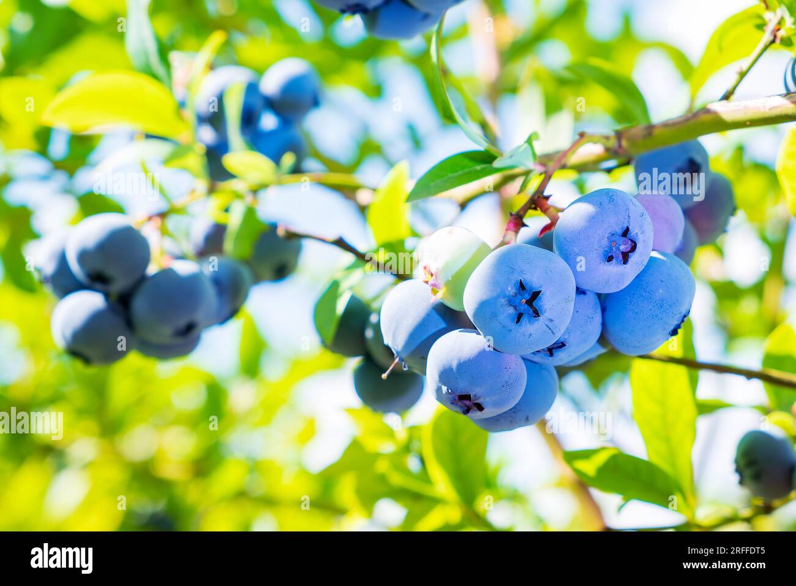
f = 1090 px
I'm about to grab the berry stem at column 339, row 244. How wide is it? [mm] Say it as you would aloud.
two millimetres

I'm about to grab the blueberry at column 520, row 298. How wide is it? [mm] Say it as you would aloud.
fifteen millimetres

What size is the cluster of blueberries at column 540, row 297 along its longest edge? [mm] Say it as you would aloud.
sixty-one millimetres

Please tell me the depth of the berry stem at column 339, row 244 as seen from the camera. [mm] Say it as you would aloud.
one hundred eighty-eight millimetres

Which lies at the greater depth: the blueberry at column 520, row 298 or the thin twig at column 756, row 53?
the thin twig

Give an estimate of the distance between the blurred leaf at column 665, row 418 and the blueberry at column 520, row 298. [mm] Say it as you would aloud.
sixty-six millimetres

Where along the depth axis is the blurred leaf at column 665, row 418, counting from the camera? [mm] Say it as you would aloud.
two hundred millimetres

